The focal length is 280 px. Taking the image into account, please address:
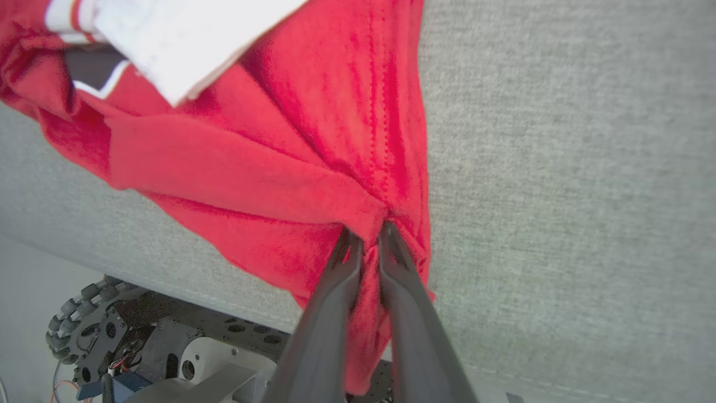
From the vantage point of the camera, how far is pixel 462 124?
9.5cm

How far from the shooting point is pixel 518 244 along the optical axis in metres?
0.099

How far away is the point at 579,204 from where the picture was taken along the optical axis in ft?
0.298

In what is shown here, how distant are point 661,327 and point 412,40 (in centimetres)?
12.6

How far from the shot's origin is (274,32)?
92 mm

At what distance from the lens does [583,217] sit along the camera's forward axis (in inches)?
3.59

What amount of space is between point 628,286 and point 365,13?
0.125 meters

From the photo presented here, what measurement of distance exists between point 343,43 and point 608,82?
0.271 ft

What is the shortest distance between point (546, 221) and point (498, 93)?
0.151 ft

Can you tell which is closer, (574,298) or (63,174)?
(574,298)

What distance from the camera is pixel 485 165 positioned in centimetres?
9.5

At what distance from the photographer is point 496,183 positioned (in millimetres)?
96

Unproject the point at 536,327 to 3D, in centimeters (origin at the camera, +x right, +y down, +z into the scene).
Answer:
(6.6, 4.7, 10.2)

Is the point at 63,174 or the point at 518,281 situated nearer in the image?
the point at 518,281

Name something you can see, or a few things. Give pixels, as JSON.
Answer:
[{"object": "red hem", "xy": [268, 168]}]

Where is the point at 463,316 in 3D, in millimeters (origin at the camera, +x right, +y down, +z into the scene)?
(41, 45, 109)

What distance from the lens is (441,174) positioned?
3.91 inches
